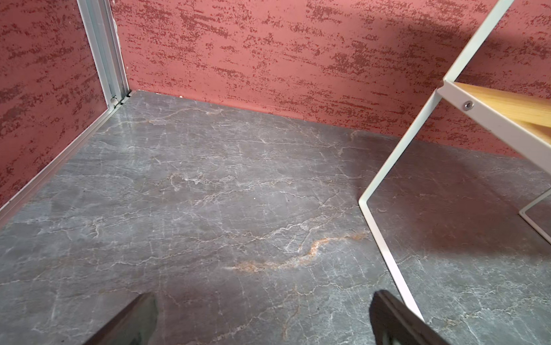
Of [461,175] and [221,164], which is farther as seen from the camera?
[461,175]

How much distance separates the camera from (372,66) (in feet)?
1.395

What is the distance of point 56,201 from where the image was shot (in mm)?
222

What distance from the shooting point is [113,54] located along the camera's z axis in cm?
38.2

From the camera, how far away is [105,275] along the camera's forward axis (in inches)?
7.28

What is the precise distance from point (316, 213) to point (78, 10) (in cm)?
45.6

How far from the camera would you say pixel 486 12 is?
0.379m

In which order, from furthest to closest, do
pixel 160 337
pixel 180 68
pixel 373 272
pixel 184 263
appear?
pixel 180 68 → pixel 373 272 → pixel 184 263 → pixel 160 337

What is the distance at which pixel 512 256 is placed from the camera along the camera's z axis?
0.310 meters

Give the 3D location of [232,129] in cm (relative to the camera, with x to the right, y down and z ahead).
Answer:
(-7.5, -6.8, 38.2)

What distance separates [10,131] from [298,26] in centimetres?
42.3

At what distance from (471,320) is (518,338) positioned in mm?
45

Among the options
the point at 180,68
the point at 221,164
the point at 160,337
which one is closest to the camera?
the point at 160,337

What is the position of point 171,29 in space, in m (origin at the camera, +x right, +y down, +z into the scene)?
(-0.182, -0.232, 0.382)

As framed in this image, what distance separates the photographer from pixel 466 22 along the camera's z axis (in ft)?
1.269

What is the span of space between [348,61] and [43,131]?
1.617 feet

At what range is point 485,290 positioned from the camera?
26.2cm

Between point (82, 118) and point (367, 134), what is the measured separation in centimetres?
52.6

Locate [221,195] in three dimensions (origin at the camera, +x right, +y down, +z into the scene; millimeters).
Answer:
(-69, 27, 276)

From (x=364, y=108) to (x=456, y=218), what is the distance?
0.245 metres

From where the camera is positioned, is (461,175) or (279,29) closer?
(279,29)

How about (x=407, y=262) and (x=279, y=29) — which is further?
(x=279, y=29)

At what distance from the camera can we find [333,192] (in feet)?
1.059
